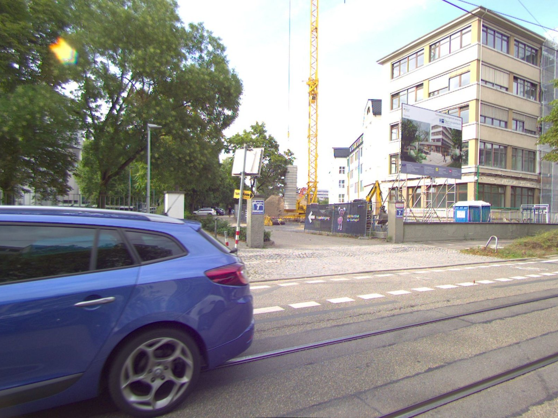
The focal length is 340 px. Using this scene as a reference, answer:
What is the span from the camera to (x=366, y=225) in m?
21.3

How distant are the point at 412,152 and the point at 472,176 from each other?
66.6 ft

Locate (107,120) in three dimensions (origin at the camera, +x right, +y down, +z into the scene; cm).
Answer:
(-825, -412, 1692)

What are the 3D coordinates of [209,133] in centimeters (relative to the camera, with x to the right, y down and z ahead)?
(-454, -479, 2274)

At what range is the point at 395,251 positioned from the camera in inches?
514

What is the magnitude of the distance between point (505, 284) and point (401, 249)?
21.2 ft

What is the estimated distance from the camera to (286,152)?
42.9 m

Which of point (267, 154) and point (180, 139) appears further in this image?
point (267, 154)

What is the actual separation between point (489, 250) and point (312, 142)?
29791mm

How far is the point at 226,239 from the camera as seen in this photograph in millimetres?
2954

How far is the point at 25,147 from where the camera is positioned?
1495cm

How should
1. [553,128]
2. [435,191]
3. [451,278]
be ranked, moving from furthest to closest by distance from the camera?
[435,191]
[553,128]
[451,278]

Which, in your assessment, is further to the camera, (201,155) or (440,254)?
(201,155)

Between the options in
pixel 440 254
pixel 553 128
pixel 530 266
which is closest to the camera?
pixel 530 266

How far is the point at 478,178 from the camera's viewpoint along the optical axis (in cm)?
3441

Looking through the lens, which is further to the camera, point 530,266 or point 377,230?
point 377,230

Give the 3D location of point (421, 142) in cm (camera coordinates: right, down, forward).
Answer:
(770, -345, 1827)

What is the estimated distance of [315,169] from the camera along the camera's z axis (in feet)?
138

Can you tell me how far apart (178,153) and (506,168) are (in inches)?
1405

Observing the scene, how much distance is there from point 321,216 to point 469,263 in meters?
12.8

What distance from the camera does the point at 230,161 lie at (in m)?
9.00

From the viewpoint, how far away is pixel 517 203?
117ft

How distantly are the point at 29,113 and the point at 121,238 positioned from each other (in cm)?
1560
